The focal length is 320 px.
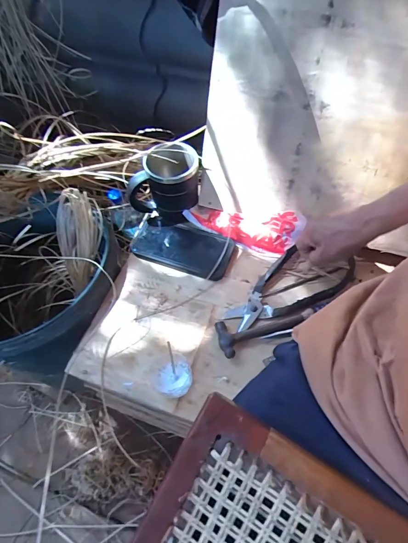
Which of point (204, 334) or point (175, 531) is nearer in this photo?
point (175, 531)

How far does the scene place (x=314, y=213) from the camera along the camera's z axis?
0.496 m

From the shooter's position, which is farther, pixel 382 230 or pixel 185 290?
pixel 185 290

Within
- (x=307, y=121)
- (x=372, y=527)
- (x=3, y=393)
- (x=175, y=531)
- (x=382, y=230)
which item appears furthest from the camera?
(x=3, y=393)

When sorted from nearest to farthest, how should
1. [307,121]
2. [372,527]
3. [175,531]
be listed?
[372,527] < [175,531] < [307,121]

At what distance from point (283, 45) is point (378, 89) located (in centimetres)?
13.1

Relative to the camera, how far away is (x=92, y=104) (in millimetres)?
885

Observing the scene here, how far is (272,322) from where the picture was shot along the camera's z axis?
0.467 metres

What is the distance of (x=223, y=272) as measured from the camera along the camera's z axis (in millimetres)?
515

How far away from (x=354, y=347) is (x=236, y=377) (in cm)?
18.0

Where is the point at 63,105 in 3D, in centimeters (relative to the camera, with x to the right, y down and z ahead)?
(-36.5, -43.2, 83.9)

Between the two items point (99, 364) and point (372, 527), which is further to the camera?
point (99, 364)

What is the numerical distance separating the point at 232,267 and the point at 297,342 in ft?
0.593

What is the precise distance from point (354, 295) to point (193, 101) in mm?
756

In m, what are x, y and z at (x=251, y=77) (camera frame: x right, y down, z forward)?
(0.064, -0.263, 0.437)

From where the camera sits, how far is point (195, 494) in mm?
289

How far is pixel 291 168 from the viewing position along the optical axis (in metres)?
0.483

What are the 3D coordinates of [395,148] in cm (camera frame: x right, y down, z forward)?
(25.3, -16.3, 42.7)

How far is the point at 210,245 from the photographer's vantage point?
1.781 ft

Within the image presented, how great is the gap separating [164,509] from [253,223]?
0.395 meters

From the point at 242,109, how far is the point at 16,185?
0.371m

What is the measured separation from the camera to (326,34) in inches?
15.35

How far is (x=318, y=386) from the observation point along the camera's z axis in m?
0.315
